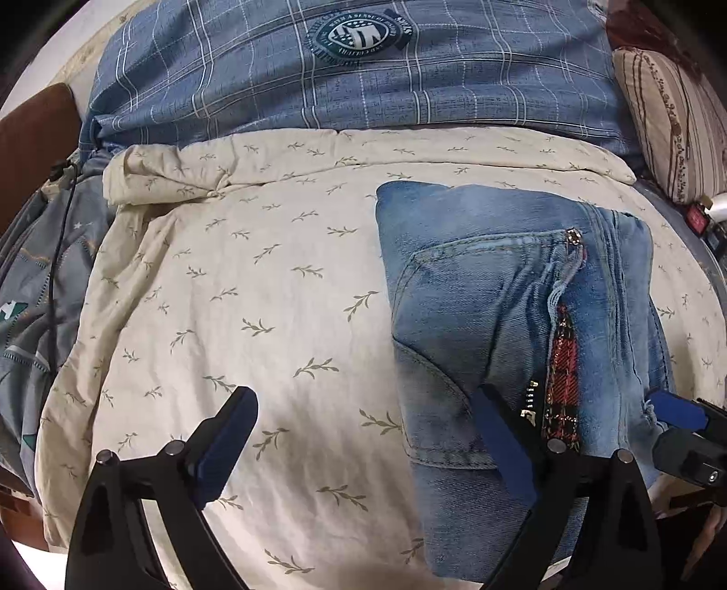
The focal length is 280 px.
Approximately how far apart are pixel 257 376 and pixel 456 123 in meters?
0.41

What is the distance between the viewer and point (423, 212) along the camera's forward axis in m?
0.14

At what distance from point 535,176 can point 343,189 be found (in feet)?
0.76

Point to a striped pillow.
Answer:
(673, 118)

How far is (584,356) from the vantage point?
0.296 feet

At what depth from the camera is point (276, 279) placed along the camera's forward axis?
0.21 metres

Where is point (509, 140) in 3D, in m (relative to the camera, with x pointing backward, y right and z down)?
(-0.300, 0.209, -0.243)

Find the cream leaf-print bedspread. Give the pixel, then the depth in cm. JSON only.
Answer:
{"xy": [255, 291], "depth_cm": 20.4}

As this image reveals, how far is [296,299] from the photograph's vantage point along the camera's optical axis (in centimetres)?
19.4

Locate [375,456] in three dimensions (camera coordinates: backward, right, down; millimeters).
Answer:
(-135, 7, 78)

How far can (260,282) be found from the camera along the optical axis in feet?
0.68

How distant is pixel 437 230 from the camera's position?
13.6cm

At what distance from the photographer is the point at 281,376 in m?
0.16

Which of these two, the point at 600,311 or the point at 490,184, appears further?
the point at 490,184

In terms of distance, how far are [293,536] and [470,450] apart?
0.347ft

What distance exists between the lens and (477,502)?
3.33 inches

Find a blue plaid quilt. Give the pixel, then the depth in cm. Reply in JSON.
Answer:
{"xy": [346, 77], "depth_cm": 29.6}

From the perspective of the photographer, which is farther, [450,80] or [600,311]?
[450,80]

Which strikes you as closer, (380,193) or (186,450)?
(186,450)

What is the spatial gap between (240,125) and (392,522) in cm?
48.3

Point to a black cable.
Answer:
[52, 273]
